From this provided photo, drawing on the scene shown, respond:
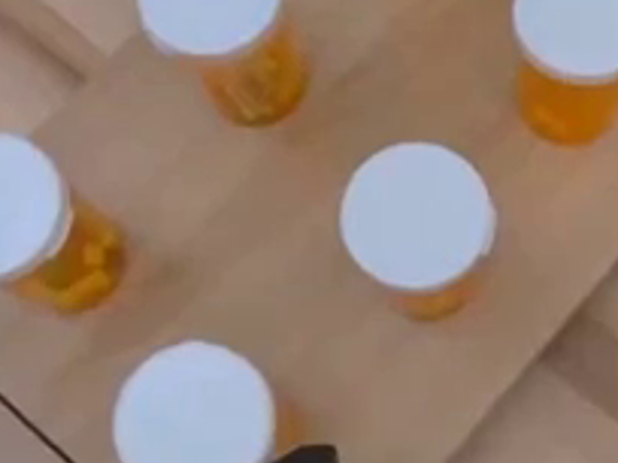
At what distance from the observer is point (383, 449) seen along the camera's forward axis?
13.56 inches

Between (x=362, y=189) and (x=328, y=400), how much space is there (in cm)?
8.9

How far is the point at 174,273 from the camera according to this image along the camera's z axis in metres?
0.376

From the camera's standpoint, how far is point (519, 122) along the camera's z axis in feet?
1.216

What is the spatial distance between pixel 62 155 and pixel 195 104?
2.06 inches

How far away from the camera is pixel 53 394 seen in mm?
372

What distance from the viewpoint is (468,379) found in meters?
0.346

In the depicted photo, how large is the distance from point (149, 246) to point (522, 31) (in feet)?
0.519

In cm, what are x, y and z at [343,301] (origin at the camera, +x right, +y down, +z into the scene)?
(1.4, 2.5, 36.3)

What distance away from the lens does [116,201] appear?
0.388 metres

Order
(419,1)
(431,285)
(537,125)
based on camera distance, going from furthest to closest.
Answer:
(419,1) → (537,125) → (431,285)

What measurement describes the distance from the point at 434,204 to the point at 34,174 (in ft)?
0.395

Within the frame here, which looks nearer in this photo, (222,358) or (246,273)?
(222,358)

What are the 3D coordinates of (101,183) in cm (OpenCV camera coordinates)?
(-7.4, -1.7, 39.0)

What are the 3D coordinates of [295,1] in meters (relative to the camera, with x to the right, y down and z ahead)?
(-0.003, -0.088, 0.399)

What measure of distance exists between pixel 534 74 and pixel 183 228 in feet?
0.465

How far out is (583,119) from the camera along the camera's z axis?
0.340m

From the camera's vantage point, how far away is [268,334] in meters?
0.364

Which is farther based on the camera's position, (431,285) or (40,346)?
(40,346)

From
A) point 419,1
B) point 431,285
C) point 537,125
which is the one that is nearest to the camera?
point 431,285

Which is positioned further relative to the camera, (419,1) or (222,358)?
(419,1)

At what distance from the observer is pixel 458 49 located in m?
0.383

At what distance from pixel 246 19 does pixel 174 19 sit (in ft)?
0.074
